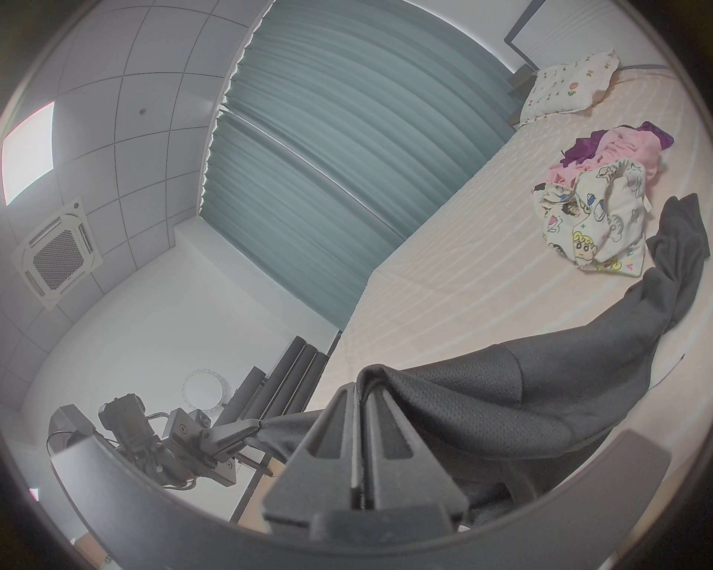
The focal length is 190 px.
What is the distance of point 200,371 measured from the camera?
174.2cm

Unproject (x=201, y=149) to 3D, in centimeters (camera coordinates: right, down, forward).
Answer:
(-189.7, -167.6, 165.1)

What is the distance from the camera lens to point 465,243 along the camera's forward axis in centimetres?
61.4

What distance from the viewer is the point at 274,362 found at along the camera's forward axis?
7.368ft

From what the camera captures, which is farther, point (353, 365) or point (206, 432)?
point (353, 365)

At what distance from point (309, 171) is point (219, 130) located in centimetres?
134.8

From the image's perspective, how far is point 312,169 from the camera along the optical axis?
1.617 meters

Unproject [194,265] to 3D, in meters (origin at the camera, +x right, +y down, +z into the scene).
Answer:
(-2.268, -0.280, 2.211)

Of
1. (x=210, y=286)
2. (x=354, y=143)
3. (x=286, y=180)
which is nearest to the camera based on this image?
(x=354, y=143)

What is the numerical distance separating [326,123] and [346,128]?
0.187 m

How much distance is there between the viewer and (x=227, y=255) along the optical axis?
2406 mm

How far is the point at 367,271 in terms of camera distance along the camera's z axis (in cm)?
211.7

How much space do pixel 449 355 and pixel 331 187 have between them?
1740 millimetres

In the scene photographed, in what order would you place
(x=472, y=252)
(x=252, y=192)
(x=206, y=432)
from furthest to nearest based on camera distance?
(x=252, y=192) → (x=472, y=252) → (x=206, y=432)

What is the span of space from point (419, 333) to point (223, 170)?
2719 mm

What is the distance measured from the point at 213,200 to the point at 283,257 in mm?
1348

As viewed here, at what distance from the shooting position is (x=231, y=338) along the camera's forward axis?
2114 mm

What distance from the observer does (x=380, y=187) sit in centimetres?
155.9

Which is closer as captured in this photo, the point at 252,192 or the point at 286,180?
the point at 286,180

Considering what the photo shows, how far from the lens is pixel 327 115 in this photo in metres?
1.291

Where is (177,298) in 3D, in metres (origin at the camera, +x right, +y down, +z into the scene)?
(-2.302, 0.165, 1.933)

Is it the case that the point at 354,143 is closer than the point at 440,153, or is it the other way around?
the point at 440,153

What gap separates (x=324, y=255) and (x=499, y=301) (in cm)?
197.8
